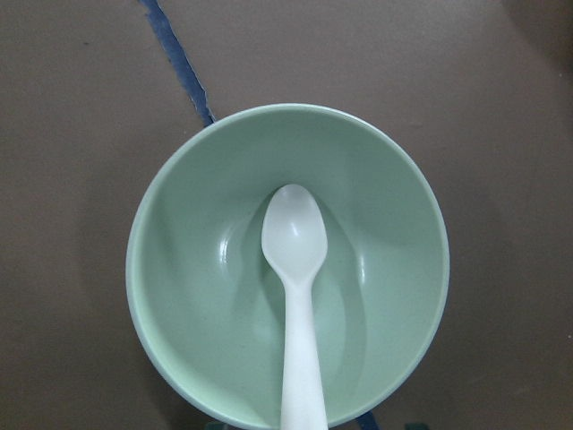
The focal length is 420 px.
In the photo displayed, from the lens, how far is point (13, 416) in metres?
0.197

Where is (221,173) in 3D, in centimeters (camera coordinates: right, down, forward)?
(-3.0, -2.0, 19.2)

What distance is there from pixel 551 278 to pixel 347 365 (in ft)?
0.494

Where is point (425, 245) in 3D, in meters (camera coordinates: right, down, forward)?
(0.064, 0.013, 0.192)

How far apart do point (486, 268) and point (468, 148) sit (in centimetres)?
7.3

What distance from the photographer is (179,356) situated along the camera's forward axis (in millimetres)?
180

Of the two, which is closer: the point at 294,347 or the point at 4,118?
the point at 294,347

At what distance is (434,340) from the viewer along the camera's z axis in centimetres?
24.1

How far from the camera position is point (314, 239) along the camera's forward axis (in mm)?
203

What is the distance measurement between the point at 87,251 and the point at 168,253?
0.048 m

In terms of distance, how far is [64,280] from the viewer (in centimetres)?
20.3

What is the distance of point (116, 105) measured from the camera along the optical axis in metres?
0.210

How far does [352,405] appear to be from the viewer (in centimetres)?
17.8

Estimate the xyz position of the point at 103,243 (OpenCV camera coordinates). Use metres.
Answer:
(-0.091, 0.013, 0.207)

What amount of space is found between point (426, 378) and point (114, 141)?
214 mm

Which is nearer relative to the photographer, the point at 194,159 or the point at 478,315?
the point at 194,159

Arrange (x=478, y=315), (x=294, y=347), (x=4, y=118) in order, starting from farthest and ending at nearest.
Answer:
(x=478, y=315), (x=4, y=118), (x=294, y=347)

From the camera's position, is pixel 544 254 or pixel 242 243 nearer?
pixel 242 243

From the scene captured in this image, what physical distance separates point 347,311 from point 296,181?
0.236ft

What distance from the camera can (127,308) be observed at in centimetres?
20.9

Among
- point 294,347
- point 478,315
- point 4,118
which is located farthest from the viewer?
point 478,315

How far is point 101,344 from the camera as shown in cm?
20.5

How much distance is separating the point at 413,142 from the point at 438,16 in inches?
3.10
